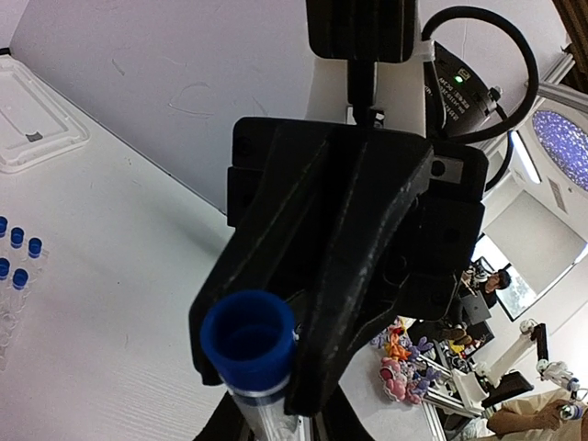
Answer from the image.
What is the distance between the camera and the point at x=407, y=110?
[A] 20.5 in [B] 44.6 in [C] 4.3 in [D] 9.4 in
Answer: C
What is the distance between the camera and the point at x=181, y=385?
[A] 20.8 in [B] 12.3 in
Answer: B
What is the distance between the camera and the point at x=195, y=264?
[A] 5.1 in [B] 9.9 in [C] 19.2 in [D] 37.6 in
Answer: C
What is the distance between the camera and the point at x=385, y=61?
[A] 2.3 in [B] 3.3 in
Answer: B
What is the distance between the camera and the point at x=362, y=32?
[A] 6.4 in [B] 3.2 in [C] 12.6 in [D] 1.6 in
Answer: B
